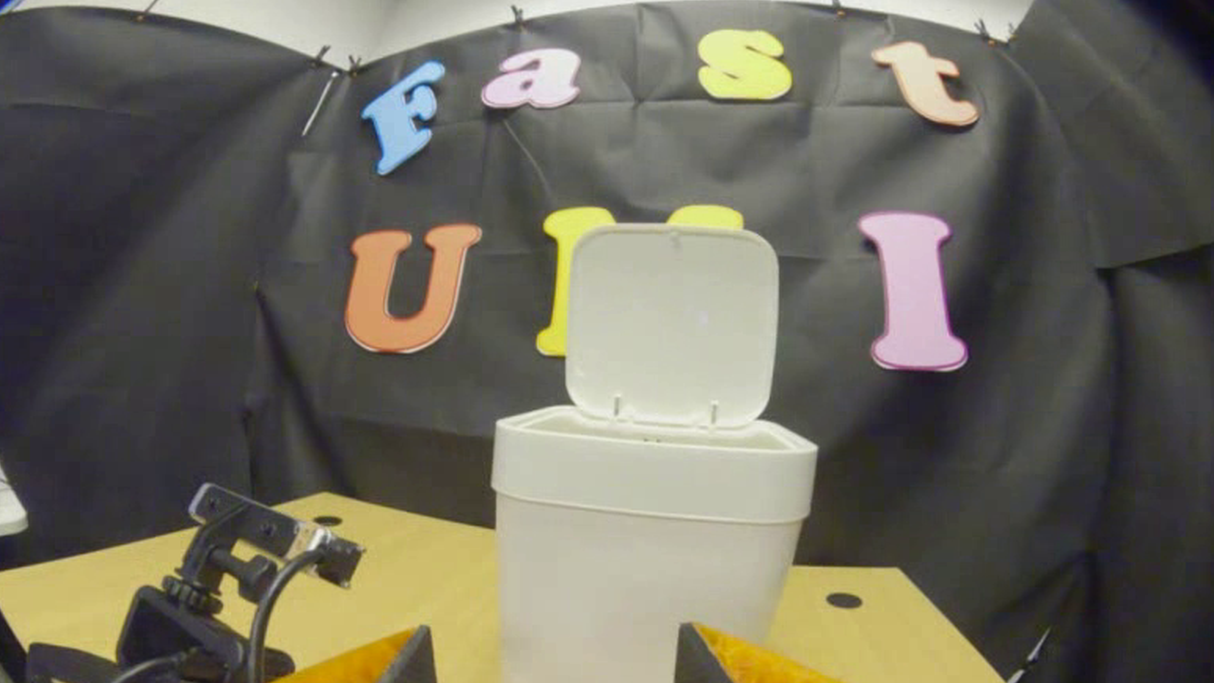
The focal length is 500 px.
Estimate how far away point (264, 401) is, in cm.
102.8
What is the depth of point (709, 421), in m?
0.445
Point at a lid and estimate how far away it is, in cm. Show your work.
Pixel: (672, 317)
Edges: (567, 317), (777, 331)
Apparent size = sqrt((777 - 567)^2 + (331 - 317)^2) = 210 px
Actual size ≈ 19.6 cm
Depth = focal length * actual size / apparent size = 500 * 19.6 / 210 = 46.7 cm
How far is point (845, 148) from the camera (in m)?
0.671
